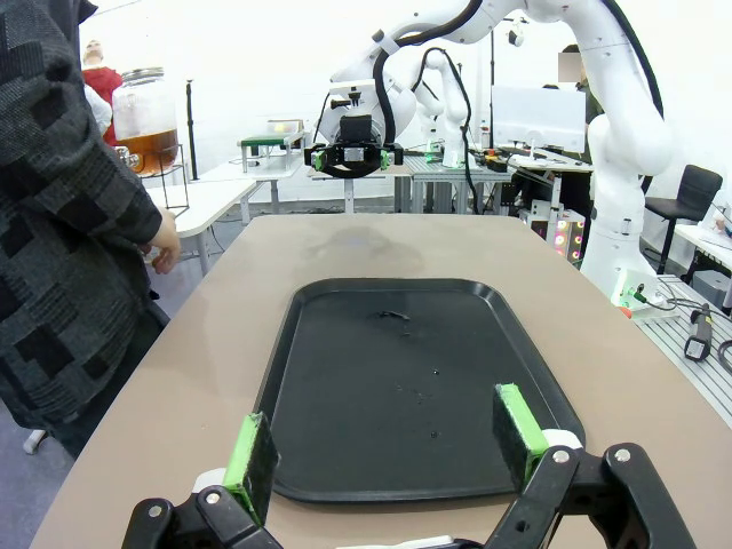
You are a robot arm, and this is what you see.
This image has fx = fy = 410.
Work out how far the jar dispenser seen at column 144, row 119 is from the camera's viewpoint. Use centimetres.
80.1 centimetres
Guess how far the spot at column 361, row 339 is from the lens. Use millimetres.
447 millimetres
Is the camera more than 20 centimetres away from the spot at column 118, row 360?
yes
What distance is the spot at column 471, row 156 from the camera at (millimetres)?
2481 millimetres
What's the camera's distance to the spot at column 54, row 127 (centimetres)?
30.2 centimetres
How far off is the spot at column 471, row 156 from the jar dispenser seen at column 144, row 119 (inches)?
82.3 inches
